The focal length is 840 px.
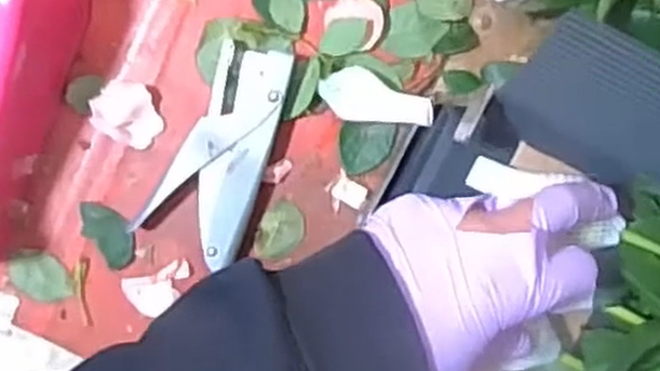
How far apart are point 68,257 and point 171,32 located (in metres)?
0.167

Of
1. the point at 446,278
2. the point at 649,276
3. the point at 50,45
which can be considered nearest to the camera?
the point at 446,278

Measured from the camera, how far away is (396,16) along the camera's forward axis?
56.7 centimetres

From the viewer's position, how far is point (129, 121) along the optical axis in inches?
21.85

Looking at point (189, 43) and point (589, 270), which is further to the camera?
point (189, 43)

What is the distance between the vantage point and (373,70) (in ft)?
1.850

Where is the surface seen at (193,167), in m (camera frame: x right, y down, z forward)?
(-0.089, -0.012, 0.547)

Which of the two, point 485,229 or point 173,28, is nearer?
point 485,229

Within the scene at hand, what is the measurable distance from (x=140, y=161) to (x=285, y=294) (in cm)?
25.9

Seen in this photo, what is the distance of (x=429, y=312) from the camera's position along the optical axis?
346 millimetres

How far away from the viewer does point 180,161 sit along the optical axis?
0.548 metres

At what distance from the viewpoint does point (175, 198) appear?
56.2cm

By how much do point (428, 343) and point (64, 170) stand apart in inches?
12.60

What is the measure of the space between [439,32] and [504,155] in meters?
0.130

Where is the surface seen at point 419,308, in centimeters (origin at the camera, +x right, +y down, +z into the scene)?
(3.7, 5.1, 34.5)

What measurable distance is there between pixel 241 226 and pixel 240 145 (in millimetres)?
54

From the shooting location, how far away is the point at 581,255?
37.9cm

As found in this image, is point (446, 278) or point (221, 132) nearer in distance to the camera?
point (446, 278)

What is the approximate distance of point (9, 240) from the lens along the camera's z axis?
54.5 cm

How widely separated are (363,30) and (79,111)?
0.197 m

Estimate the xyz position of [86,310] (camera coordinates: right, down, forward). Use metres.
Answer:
(-0.166, 0.086, 0.574)

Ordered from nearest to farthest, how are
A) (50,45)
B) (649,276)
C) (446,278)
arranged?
(446,278)
(649,276)
(50,45)

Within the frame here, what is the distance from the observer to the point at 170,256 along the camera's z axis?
0.580 m
